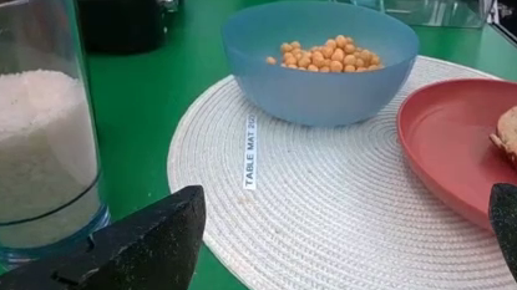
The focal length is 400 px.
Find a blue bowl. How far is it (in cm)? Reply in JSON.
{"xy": [314, 98], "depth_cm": 30.9}
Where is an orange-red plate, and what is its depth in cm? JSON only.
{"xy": [450, 112], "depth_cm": 36.2}
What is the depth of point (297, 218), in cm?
26.6
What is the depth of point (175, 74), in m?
0.427
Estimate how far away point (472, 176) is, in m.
0.307
